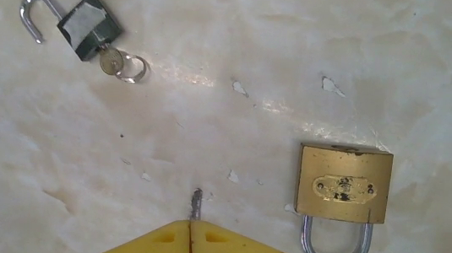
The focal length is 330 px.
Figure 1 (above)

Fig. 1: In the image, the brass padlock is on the right.
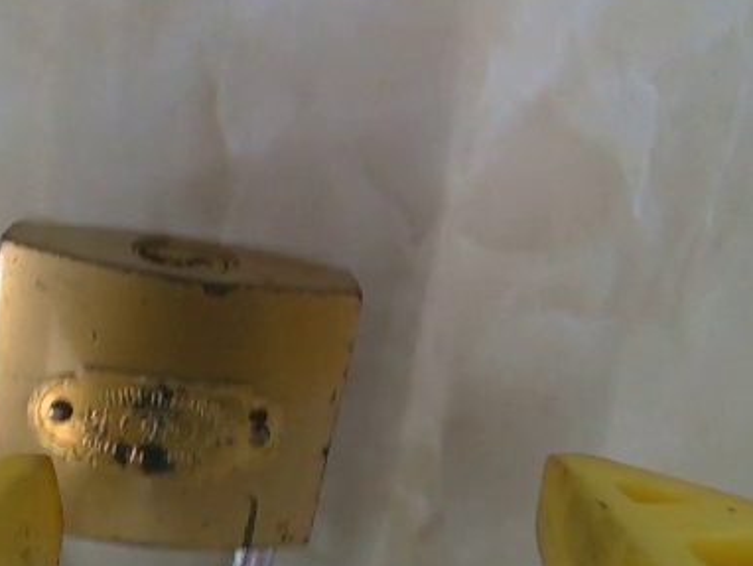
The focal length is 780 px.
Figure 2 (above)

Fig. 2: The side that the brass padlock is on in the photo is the left.
